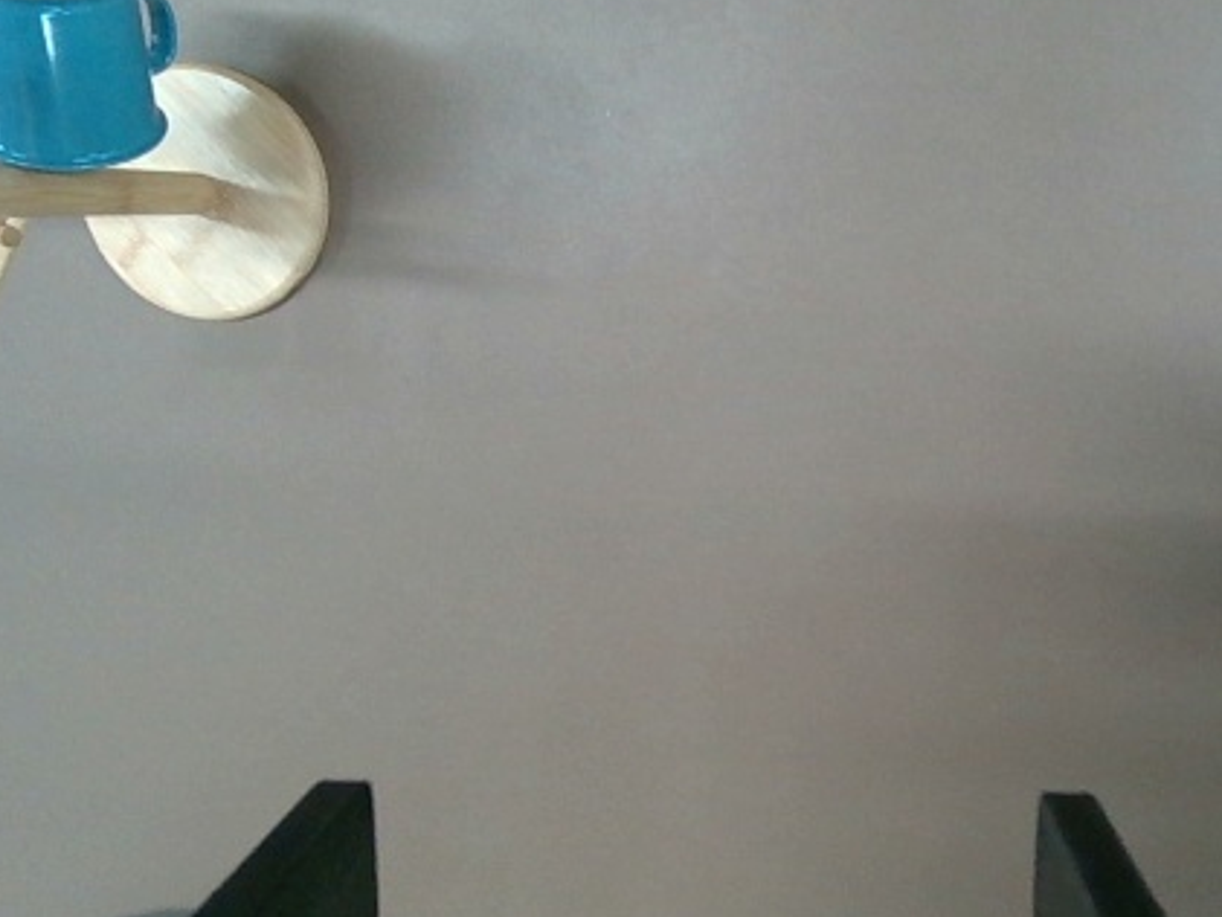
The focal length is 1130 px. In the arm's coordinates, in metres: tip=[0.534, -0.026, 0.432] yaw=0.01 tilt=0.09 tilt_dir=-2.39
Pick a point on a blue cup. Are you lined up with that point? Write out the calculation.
Blue cup: at (62, 39)
Going straight down, the gripper lands at: (814, 425)
Gap right in the image ≈ -0.279 m
Gap up in the image ≈ 0.175 m
Image right, in the arm's axes = (cos(yaw), sin(yaw)) = (cos(0.01), sin(0.01)) = (1.000, 0.010)
Image up, in the arm's axes = (-sin(yaw), cos(yaw)) = (-0.010, 1.000)
Move = gap right · image right + gap up · image up = -0.279 · (1.000, 0.010) + 0.175 · (-0.010, 1.000) = (-0.281, 0.172) m
Target = tip + move = (0.534, -0.026) + (-0.281, 0.172) = (0.253, 0.146) m
Distance to move = √((-0.281)² + 0.172²) = 0.329 m
Lined up (within 0.02 m)? 0.329 ≥ 0.02, so no
